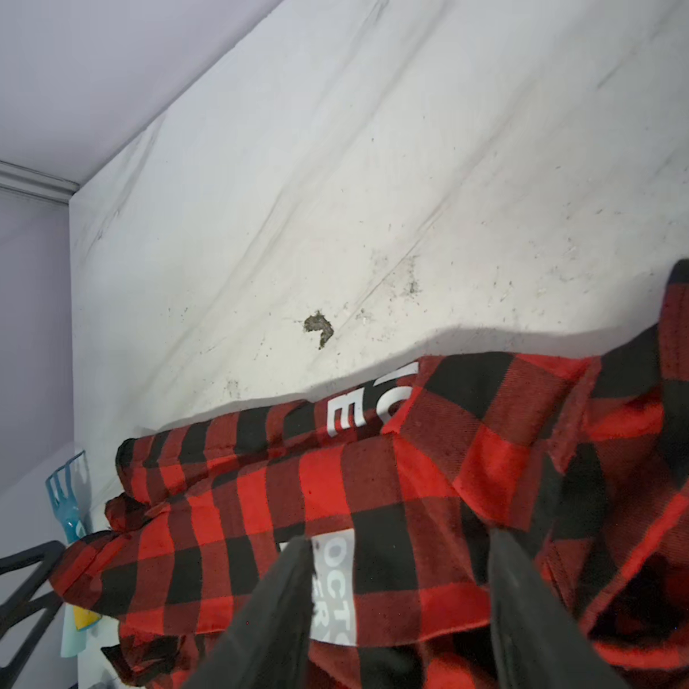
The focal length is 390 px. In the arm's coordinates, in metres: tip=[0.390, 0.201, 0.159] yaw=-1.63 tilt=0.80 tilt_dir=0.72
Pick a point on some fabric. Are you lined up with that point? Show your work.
Fabric: pixel (447, 465)
Spot straight below the gripper: (524, 465)
Error right in the picture ≈ -0.035 m
Error up in the picture ≈ -0.003 m
Picture right, in the arm's axes = (cos(yaw), sin(yaw)) = (cos(-1.63), sin(-1.63)) = (-0.059, -0.998)
Picture up, in the arm's axes = (-sin(yaw), cos(yaw)) = (0.998, -0.059)
Move = error right * picture right + error up * picture up = -0.035 * (-0.059, -0.998) + (-0.003) * (0.998, -0.059) = (-0.001, 0.035) m
New position = tip + move = (0.390, 0.201) + (-0.001, 0.035) = (0.389, 0.236) m
Length of the move = sqrt((-0.001)^2 + 0.035^2) = 0.035 m
Lined up (within 0.02 m)? 0.035 >= 0.02, so no
